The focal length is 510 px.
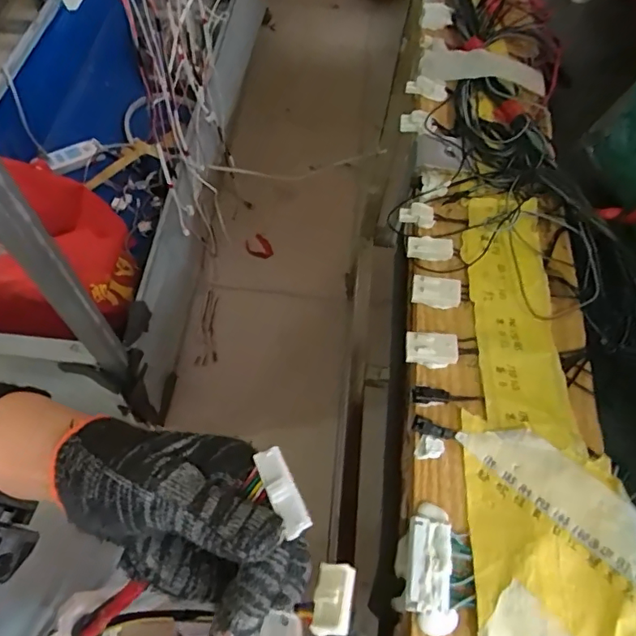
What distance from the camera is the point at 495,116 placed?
385mm

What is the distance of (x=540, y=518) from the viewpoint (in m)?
0.241

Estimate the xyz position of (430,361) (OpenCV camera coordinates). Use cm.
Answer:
(6.1, 2.4, 27.8)

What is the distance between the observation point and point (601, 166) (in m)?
0.364

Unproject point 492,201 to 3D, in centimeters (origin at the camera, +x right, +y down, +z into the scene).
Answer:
(11.6, -7.7, 33.8)

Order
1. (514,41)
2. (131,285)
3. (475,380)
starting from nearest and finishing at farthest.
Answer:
(475,380), (514,41), (131,285)

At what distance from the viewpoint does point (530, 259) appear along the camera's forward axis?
0.313 meters

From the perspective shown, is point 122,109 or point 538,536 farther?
point 122,109

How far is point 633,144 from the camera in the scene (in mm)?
343

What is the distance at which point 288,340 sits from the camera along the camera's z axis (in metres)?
1.236

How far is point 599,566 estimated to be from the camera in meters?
0.231

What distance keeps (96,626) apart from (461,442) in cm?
31.1

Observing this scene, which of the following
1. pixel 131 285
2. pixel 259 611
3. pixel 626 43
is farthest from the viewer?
pixel 131 285

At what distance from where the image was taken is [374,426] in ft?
3.365

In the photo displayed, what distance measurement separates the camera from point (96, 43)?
4.722 feet

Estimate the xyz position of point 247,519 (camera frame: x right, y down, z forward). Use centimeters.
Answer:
(-2.8, 8.1, 20.5)

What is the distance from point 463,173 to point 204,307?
33.53 inches

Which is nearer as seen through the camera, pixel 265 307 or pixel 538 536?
pixel 538 536

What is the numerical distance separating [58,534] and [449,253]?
44.5 cm

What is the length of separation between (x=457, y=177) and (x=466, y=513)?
21.7 centimetres

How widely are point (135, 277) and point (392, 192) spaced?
52.8cm

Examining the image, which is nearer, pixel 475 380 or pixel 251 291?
pixel 475 380

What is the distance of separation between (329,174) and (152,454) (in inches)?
50.15
